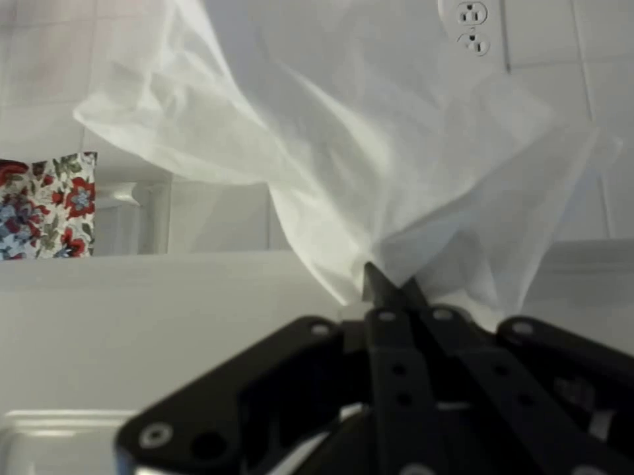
range to the white napkin @ 339,152 ... 17.3cm
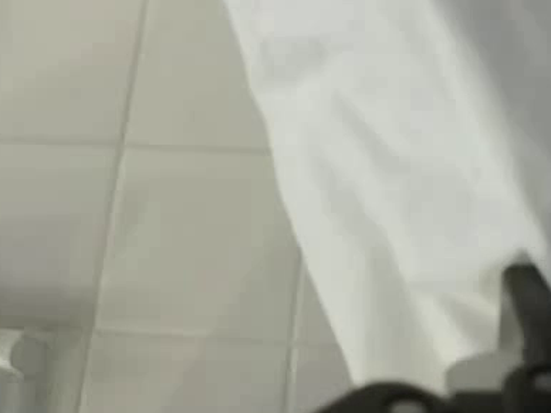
range to the napkin @ 436,29 ... 16.5cm
